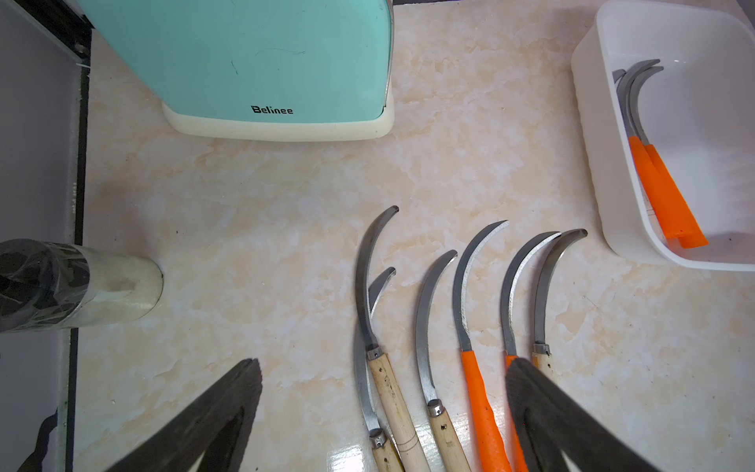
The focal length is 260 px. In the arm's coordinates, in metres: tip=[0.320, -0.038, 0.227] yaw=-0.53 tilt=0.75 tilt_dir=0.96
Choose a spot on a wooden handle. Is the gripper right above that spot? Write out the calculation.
Wooden handle: at (391, 399)
Spot straight below the gripper: (366, 328)
Offset right in the image: about 0.026 m
Offset up in the image: about -0.062 m
Image right, in the arm's axes = (cos(yaw), sin(yaw)) = (cos(-0.53), sin(-0.53)) = (0.863, -0.506)
Image up, in the arm's axes = (-sin(yaw), cos(yaw)) = (0.506, 0.863)
Move = offset right * image right + offset up * image up = 0.026 * (0.863, -0.506) + (-0.062) * (0.506, 0.863) = (-0.009, -0.067) m
New position = tip + move = (0.320, -0.038) + (-0.009, -0.067) = (0.311, -0.105) m
Distance to move = sqrt((-0.009)^2 + (-0.067)^2) = 0.068 m
Lined up (within 0.02 m)? 0.068 >= 0.02, so no
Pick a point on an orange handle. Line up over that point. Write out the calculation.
Orange handle: at (494, 438)
Spot straight below the gripper: (366, 328)
Offset right in the image: about 0.133 m
Offset up in the image: about -0.102 m
Image right, in the arm's axes = (cos(yaw), sin(yaw)) = (cos(-0.53), sin(-0.53)) = (0.863, -0.506)
Image up, in the arm's axes = (-sin(yaw), cos(yaw)) = (0.506, 0.863)
Move = offset right * image right + offset up * image up = 0.133 * (0.863, -0.506) + (-0.102) * (0.506, 0.863) = (0.063, -0.155) m
New position = tip + move = (0.320, -0.038) + (0.063, -0.155) = (0.383, -0.193) m
Distance to move = sqrt(0.063^2 + (-0.155)^2) = 0.167 m
Lined up already (within 0.02 m)? 0.167 >= 0.02, so no
